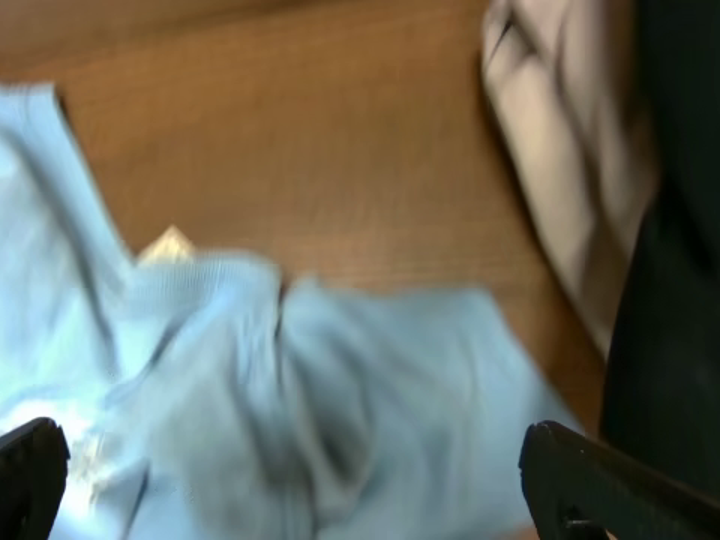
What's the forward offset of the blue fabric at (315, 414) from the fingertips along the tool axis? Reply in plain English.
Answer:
Projected onto the approach axis, the distance from the fingertips to the blue fabric comes to 0.095 metres.
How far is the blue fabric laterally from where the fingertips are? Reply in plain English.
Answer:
Seen from the wrist camera, the blue fabric is offset from the fingertips by 0.009 metres right.
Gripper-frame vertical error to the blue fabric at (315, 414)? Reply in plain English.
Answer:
The TCP, moving up or down in the gripper's frame to center on the blue fabric at (315, 414), needs to go 0.076 metres down.
